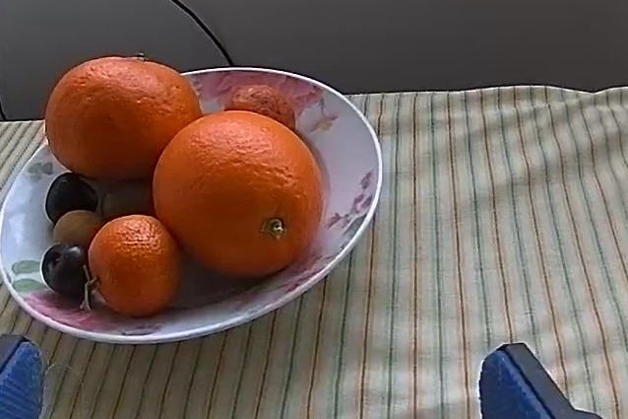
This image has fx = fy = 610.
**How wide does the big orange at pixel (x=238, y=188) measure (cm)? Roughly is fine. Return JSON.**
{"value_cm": 6}

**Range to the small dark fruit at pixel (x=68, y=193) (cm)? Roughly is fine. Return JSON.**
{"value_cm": 27}

